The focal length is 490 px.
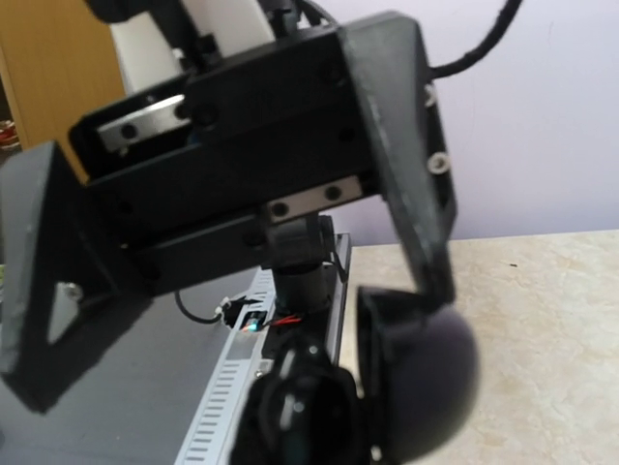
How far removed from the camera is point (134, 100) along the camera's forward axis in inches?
6.03

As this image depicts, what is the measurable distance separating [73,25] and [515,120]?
3.992ft

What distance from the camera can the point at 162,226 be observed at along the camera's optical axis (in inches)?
6.37

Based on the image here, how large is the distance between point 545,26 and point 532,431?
0.537 metres

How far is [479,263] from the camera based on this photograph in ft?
2.152

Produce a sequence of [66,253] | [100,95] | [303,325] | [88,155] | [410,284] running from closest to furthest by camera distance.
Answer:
[66,253] < [88,155] < [303,325] < [410,284] < [100,95]

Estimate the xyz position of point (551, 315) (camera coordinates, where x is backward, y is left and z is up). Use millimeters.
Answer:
(-525, -282, -94)

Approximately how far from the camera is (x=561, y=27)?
2.031 ft

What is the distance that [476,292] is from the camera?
59.1 cm

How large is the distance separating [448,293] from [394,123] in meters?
0.038

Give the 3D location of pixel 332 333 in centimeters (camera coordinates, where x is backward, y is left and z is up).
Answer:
(-55.3, -3.1, -11.4)

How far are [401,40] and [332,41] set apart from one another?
22mm

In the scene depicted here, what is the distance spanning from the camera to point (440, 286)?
0.084 m

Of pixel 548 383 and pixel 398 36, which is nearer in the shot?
pixel 398 36

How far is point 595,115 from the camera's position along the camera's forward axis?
0.662m

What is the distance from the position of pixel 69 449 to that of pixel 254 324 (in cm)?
25.7

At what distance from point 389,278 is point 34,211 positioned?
57.2cm

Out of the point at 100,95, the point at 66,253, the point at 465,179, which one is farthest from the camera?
the point at 100,95

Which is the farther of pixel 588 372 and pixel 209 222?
pixel 588 372

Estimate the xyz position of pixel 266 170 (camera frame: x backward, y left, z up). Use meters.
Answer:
(-0.153, 0.012, 0.020)

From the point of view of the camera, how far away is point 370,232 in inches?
31.20

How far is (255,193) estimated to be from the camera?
15.7cm

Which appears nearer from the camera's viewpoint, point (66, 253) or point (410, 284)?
point (66, 253)
